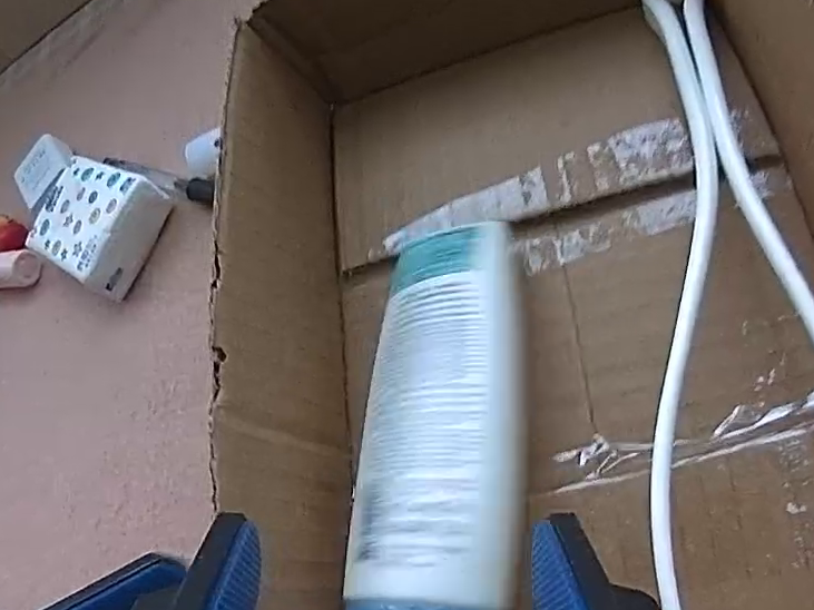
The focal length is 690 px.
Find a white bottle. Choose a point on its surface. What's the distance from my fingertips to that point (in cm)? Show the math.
Where the fingertips would meet: at (399, 537), depth ≈ 12.9 cm
White bottle: at (442, 456), depth ≈ 16.8 cm
Forward = object depth - fingertip depth = 16.8 - 12.9 = 3.9 cm
Right of the fingertips ≈ 1.1 cm
Down from the fingertips ≈ -1.0 cm
Total distance = √(forward² + right² + down²) = √(3.9² + 1.1² + (-1.0)²) = 4.2 cm
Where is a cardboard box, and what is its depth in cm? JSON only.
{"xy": [479, 65], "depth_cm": 23.5}
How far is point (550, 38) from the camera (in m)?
0.225
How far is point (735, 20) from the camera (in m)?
0.178
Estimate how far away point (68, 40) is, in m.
0.428
